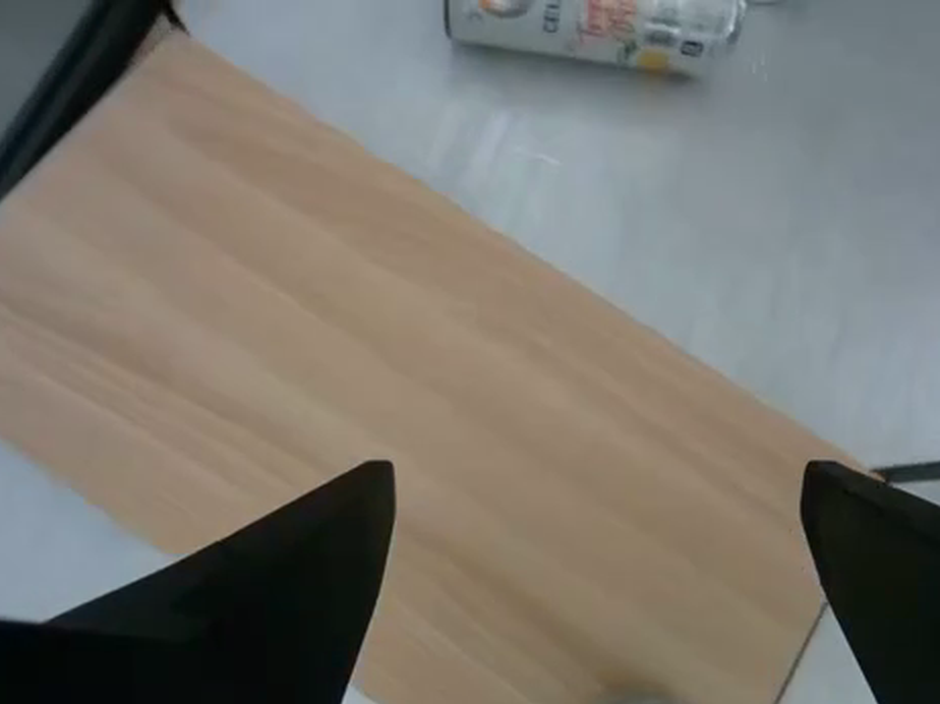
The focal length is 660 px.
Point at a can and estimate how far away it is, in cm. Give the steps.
Location: (664, 37)
Edge pixels: (450, 37), (737, 37)
Apparent span = 737 - 450 = 287 px
Physical span ≈ 15.5 cm
Distance from the camera = focal length · physical span / apparent span = 660 · 15.5 / 287 = 35.6 cm
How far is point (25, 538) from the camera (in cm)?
30.3
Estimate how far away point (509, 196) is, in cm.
36.4
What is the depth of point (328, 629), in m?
0.081
